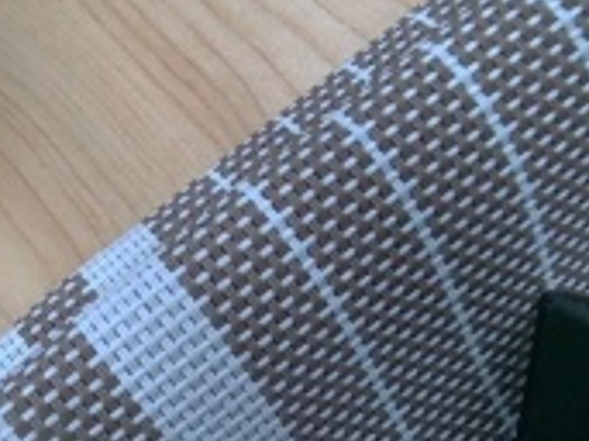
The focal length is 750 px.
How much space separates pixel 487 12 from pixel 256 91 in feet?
0.183

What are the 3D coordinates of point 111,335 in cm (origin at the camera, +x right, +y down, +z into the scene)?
(-2.1, 1.3, 8.3)

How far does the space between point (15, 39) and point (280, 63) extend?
0.191ft

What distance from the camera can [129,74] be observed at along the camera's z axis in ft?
0.502

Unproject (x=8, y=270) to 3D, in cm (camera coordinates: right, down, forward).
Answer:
(-5.3, 0.9, 13.2)

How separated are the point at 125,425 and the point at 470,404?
4.4cm

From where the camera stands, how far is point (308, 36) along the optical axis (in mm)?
157

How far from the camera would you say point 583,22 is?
0.352 feet

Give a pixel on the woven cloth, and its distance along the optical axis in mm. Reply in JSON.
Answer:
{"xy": [359, 432], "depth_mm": 90}

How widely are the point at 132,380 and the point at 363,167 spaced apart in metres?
0.038

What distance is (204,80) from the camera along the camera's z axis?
0.498ft

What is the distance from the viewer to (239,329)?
88mm

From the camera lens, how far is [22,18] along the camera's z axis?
161 millimetres

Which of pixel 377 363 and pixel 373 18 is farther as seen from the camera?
pixel 373 18

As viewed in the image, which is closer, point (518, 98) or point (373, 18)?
point (518, 98)

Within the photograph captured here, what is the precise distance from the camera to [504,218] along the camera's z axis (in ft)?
0.333

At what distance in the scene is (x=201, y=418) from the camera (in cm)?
8.2
